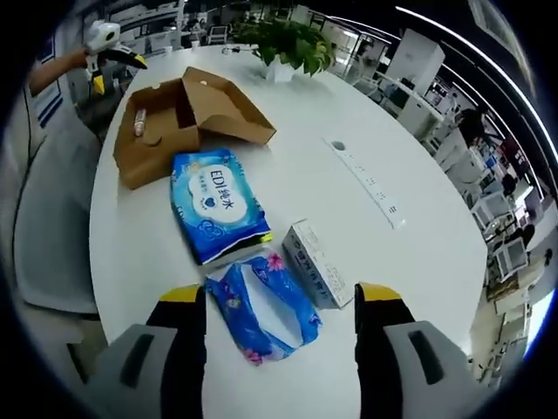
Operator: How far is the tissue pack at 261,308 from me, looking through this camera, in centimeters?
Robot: about 16 centimeters
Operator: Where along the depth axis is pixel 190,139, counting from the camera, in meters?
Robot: about 0.26 meters
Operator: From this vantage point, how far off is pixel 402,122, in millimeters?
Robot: about 2237 millimeters
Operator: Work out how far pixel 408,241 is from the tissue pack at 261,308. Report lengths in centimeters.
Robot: about 34 centimeters
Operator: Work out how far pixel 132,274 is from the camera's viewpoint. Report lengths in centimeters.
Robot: about 19 centimeters
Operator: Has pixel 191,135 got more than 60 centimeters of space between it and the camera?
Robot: no
